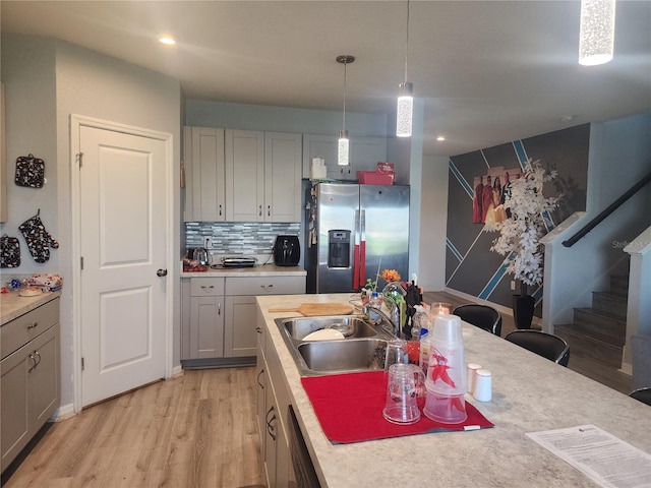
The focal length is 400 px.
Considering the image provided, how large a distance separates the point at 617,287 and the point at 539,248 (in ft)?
3.18

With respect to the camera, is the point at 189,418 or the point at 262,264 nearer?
the point at 189,418

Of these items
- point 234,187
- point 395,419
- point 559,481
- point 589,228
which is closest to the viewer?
point 559,481

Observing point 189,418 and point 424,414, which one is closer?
point 424,414

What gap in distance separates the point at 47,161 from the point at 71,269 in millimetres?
744

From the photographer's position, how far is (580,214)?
487cm

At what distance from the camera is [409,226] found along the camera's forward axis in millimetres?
4027

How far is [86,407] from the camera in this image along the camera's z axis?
2.93 meters

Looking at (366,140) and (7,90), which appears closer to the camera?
(7,90)

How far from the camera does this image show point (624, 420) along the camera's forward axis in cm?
113

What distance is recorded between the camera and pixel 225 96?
154 inches

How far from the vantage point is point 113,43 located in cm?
271

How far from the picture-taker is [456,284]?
7.41 metres

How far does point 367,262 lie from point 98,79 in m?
2.63

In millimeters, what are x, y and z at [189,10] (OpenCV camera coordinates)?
(-764, -1313, 2264)

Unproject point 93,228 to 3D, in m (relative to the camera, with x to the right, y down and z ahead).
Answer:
(-1.67, -0.11, 2.90)

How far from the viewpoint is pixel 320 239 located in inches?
148

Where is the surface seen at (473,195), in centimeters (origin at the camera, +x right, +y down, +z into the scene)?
(253, -83, 688)

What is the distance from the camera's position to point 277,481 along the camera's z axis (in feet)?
5.29

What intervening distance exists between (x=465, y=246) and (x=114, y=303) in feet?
18.8

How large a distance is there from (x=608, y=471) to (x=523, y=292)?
4.53 metres

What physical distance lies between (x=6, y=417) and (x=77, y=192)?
56.8 inches

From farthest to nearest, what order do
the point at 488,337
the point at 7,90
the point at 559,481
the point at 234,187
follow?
the point at 234,187 → the point at 7,90 → the point at 488,337 → the point at 559,481
